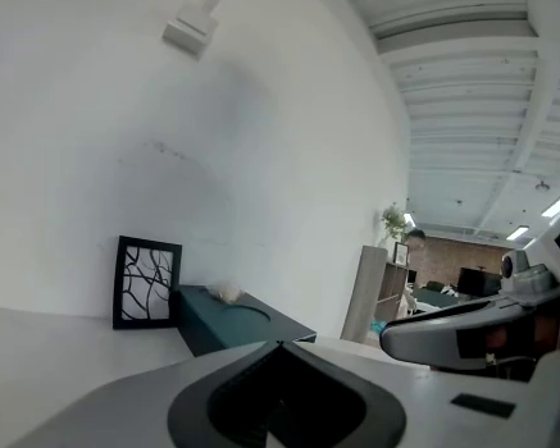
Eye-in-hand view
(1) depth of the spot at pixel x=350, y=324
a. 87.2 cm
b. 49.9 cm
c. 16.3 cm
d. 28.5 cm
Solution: a
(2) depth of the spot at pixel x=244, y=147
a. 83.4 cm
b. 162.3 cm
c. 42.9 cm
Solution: c
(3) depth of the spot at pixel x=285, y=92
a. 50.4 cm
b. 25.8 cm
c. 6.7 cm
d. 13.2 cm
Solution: a
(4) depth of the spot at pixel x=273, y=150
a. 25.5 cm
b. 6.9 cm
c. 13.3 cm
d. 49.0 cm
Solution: d
